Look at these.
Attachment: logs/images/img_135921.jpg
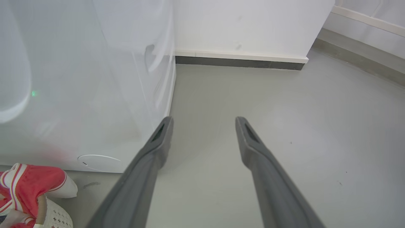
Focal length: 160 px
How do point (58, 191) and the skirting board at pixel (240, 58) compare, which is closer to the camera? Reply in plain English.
Of point (58, 191) and the skirting board at pixel (240, 58), the lower depth value goes to point (58, 191).
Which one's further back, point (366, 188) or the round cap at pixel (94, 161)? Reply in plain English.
Seen from the camera, of point (366, 188) and the round cap at pixel (94, 161) the further one is point (366, 188).
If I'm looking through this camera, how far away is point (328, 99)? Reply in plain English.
The estimated depth of point (328, 99) from the camera is 713 millimetres.
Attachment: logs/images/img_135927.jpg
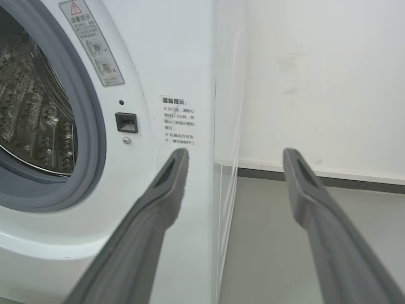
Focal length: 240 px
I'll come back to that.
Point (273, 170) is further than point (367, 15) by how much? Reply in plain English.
In this image, point (273, 170) is behind point (367, 15) by roughly 316 millimetres.
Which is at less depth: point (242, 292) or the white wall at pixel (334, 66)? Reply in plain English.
Between point (242, 292) and the white wall at pixel (334, 66), the lens is nearest to point (242, 292).
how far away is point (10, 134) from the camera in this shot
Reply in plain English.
The photo places point (10, 134) at a depth of 597 millimetres.
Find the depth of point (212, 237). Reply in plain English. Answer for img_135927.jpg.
The estimated depth of point (212, 237) from the camera is 315 millimetres.
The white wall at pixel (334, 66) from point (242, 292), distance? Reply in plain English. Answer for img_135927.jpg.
Between the white wall at pixel (334, 66) and point (242, 292), the distance is 710 millimetres.
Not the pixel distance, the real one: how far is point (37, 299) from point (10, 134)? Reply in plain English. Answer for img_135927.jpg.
A straight line from point (37, 299) to point (10, 134) would be 365 millimetres long.
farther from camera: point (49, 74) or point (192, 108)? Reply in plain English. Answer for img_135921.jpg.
Checking point (49, 74) against point (192, 108), the farther from the camera turns out to be point (192, 108).
